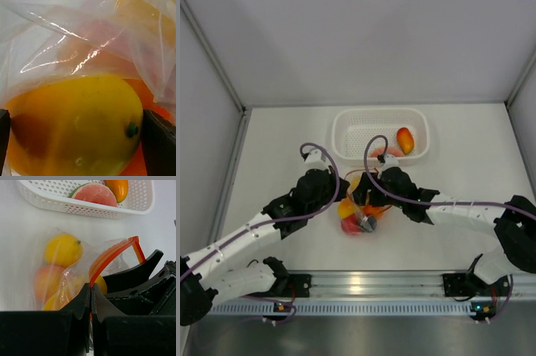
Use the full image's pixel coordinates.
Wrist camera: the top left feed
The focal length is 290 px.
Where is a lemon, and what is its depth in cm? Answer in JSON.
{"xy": [67, 146], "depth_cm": 12.4}
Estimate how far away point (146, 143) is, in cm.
13.7
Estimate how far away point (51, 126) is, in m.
0.126
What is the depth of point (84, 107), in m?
0.126
